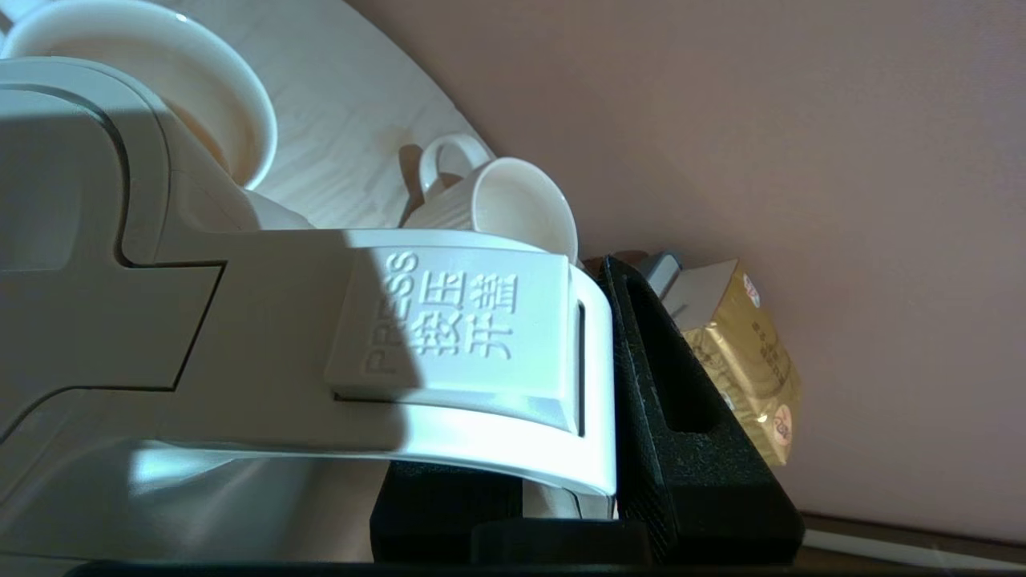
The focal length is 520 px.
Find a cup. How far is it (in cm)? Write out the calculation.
Pixel: (503, 203)
Opposite edges: (419, 177), (570, 209)
Span in pixels = sqrt((570 - 419)**2 + (209 - 177)**2) = 154 px
Real span ~ 11.1 cm
Distance from the camera = focal length * real span / span in pixels = 520 * 11.1 / 154 = 37.5 cm
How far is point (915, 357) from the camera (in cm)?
42.8
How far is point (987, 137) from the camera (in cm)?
29.3
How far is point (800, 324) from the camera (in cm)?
46.0
